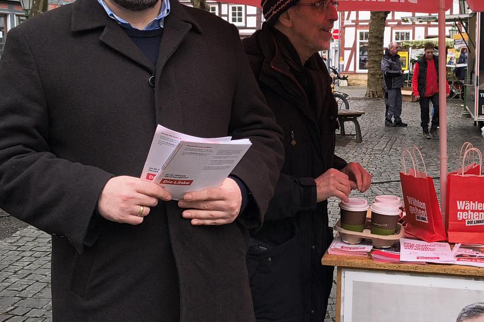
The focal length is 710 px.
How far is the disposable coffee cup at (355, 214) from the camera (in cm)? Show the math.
Opposite edges: (354, 197), (354, 231)
Actual size ≈ 11.9 cm
Size in pixels = 231 − 197 = 34 px
Distance = focal length × actual size ÷ size in pixels = 710 × 11.9 ÷ 34 = 248.5 cm
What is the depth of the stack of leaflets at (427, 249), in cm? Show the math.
Opposite edges: (399, 251), (453, 254)
Actual size ≈ 18.3 cm
Size in pixels = √((453 − 399)² + (254 − 251)²) = 54 px
Distance = focal length × actual size ÷ size in pixels = 710 × 18.3 ÷ 54 = 240.6 cm
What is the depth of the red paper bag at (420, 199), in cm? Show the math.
Opposite edges: (407, 148), (428, 241)
Actual size ≈ 34.3 cm
Size in pixels = √((428 − 407)² + (241 − 148)²) = 95 px
Distance = focal length × actual size ÷ size in pixels = 710 × 34.3 ÷ 95 = 256.3 cm
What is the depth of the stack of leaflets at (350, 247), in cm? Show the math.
Opposite edges: (329, 246), (371, 252)
Actual size ≈ 14.2 cm
Size in pixels = √((371 − 329)² + (252 − 246)²) = 42 px
Distance = focal length × actual size ÷ size in pixels = 710 × 14.2 ÷ 42 = 240.0 cm
